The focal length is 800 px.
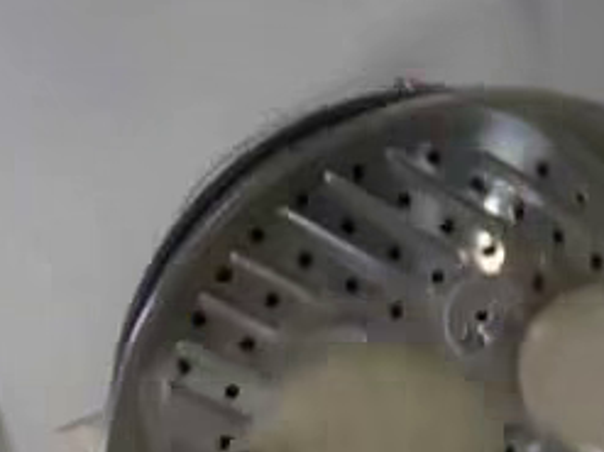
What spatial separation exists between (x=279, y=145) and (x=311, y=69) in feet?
0.60

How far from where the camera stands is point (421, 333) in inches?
14.62

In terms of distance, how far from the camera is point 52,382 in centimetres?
49.2

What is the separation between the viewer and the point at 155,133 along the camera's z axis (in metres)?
0.48

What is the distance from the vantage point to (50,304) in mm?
485

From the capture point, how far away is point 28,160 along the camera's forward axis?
473 mm

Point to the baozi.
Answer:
(377,441)

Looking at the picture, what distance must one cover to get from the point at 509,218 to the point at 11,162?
0.28 metres

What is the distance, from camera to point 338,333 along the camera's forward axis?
0.37 meters

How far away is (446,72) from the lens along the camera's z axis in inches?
20.02

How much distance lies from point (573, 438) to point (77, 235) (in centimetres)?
30.1

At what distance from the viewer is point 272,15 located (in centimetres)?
48.6

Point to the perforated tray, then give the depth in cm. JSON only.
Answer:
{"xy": [353, 238], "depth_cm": 36.1}

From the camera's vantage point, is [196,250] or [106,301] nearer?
[196,250]

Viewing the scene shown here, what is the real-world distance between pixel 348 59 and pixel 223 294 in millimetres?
202

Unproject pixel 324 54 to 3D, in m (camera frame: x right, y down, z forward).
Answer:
(0.014, -0.103, 0.494)

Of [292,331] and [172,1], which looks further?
[172,1]

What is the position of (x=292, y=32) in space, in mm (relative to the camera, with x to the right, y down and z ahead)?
(-5, -115, 489)

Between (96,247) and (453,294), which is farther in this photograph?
(96,247)
